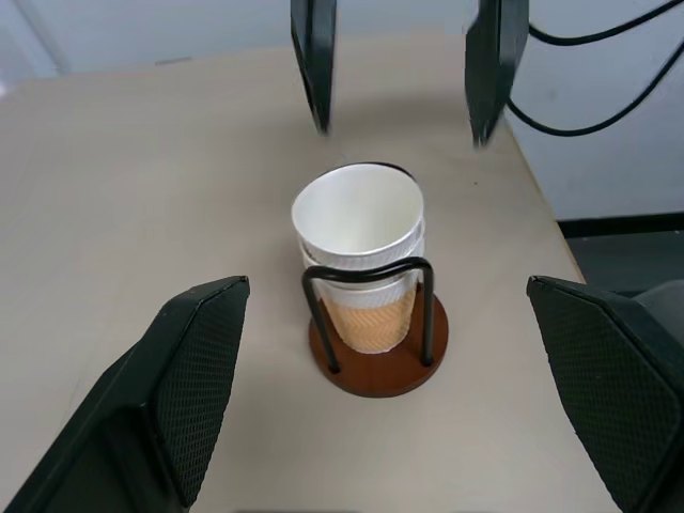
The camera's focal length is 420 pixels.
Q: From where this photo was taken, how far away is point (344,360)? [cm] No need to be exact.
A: 30 cm
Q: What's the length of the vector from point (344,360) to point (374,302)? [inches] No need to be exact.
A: 3 in
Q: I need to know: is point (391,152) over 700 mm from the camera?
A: no
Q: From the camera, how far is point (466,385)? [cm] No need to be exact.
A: 28 cm
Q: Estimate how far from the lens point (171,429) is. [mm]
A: 63 mm
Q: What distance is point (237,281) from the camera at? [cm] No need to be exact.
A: 10 cm
